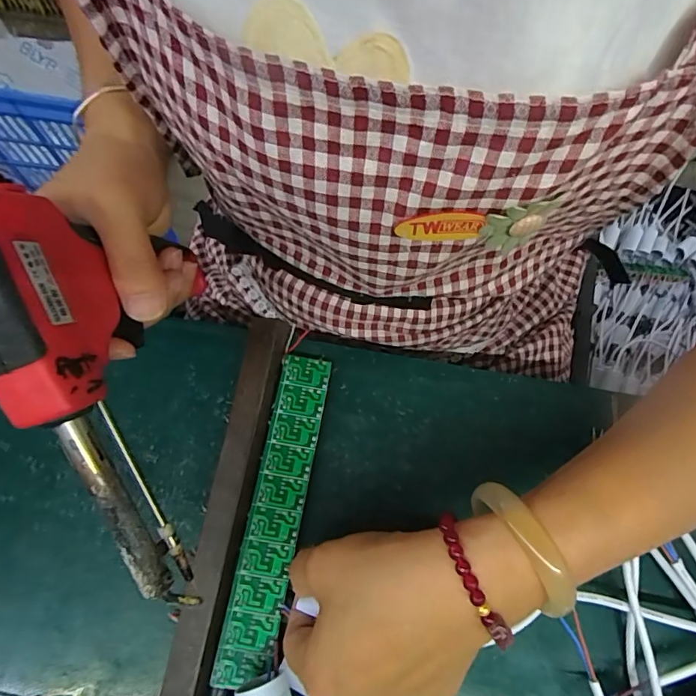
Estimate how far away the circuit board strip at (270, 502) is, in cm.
27.1
